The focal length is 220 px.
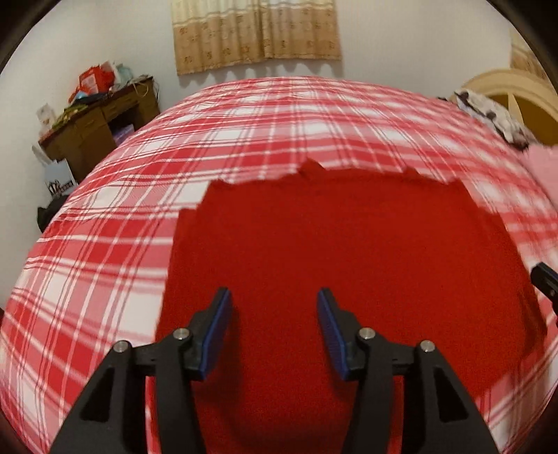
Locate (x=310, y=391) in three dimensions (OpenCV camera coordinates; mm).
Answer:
(19, 81, 91)

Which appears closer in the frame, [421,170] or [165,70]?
[421,170]

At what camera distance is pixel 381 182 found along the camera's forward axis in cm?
19.4

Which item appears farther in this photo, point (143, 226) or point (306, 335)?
point (143, 226)

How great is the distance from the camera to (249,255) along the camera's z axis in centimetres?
14.6

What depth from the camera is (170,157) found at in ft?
0.983

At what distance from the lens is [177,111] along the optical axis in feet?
1.813

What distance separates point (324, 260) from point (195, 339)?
0.098m

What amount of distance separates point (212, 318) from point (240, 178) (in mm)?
191

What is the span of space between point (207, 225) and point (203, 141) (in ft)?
0.770

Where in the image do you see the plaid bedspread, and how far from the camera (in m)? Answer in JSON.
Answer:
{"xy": [105, 279], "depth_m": 0.160}

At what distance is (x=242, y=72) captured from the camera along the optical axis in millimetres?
1587

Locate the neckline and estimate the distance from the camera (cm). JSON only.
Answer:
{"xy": [314, 168], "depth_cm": 21.6}

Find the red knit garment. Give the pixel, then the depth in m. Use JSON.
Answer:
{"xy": [349, 265], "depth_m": 0.139}

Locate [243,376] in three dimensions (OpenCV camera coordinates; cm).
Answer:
(-1.7, 7.5, 9.9)

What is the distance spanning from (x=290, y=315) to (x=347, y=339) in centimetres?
5.2

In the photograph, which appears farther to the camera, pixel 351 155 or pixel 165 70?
pixel 165 70

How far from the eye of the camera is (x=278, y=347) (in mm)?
109

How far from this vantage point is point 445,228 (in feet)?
0.491

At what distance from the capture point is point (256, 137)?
32.2 cm
